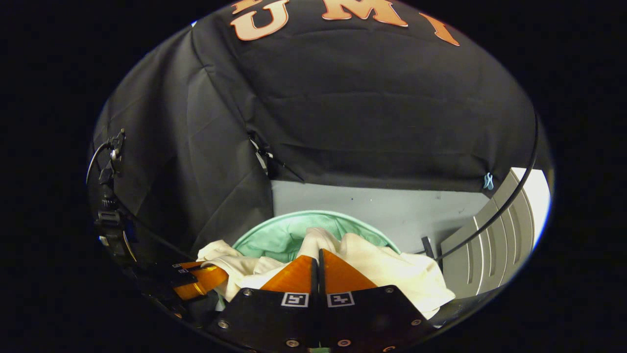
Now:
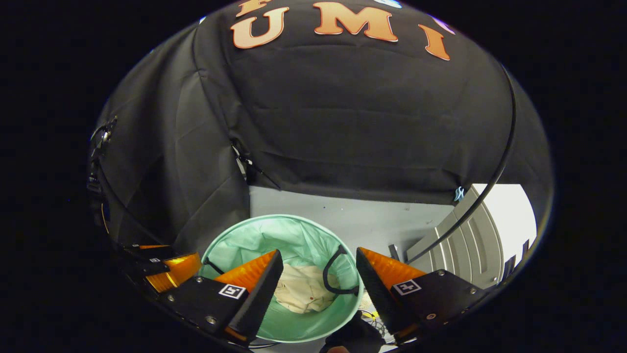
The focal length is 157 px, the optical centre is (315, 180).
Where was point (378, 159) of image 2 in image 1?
[407, 145]
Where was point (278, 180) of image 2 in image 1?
[301, 173]
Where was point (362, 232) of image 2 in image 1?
[394, 223]
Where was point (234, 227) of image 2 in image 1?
[258, 227]
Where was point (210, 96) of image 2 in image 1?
[221, 91]
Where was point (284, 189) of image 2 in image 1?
[309, 182]
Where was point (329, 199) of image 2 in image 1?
[357, 190]
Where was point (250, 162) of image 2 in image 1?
[270, 155]
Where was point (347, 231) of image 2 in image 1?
[378, 223]
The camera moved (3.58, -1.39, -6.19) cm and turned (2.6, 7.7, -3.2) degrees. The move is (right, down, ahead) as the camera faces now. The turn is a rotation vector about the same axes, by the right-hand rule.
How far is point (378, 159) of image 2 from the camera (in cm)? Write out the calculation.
Same point in image 1: (407, 145)
Lens distortion: too large to triangulate
Depth ≈ 82.3 cm
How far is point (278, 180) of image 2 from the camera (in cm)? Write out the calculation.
Same point in image 1: (301, 173)
Lens distortion: small
Corrected for the turn = (301, 173) rotated by (-2.6, -7.7, 3.2) degrees = (280, 179)
Shift in x = 280 - 278 = 2 px, too small to triangulate
Depth ≈ 104.8 cm
